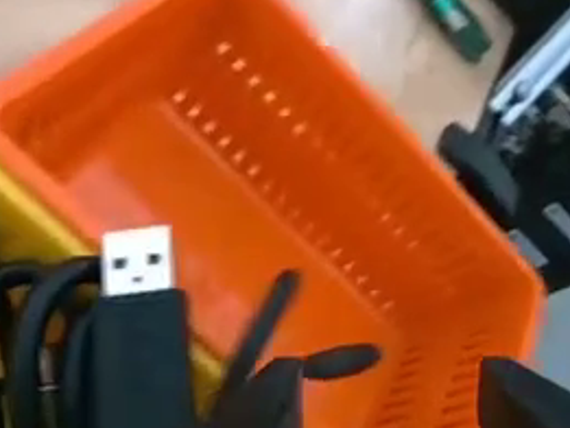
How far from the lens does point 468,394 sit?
214mm

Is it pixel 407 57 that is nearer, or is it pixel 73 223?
pixel 73 223

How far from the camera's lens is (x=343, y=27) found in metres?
0.376

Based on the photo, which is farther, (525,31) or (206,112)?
(525,31)

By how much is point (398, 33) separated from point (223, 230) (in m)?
0.208

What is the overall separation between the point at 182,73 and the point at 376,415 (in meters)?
0.136

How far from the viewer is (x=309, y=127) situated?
243 mm

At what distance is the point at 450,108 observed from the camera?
16.08 inches

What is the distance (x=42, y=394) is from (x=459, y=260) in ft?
0.529

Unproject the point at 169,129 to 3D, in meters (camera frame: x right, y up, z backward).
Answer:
(-0.040, 0.029, -0.257)

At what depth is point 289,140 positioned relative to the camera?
0.248 m

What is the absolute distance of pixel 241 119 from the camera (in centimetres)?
25.2

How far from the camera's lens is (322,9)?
0.369 m

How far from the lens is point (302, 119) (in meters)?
0.243

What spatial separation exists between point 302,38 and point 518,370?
0.511ft

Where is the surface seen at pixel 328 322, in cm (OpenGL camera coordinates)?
(1.6, -4.0, -25.7)

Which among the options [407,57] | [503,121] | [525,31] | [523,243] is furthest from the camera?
[523,243]

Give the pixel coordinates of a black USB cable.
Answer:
[73, 365]

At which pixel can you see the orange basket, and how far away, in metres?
[282,156], 0.253 metres
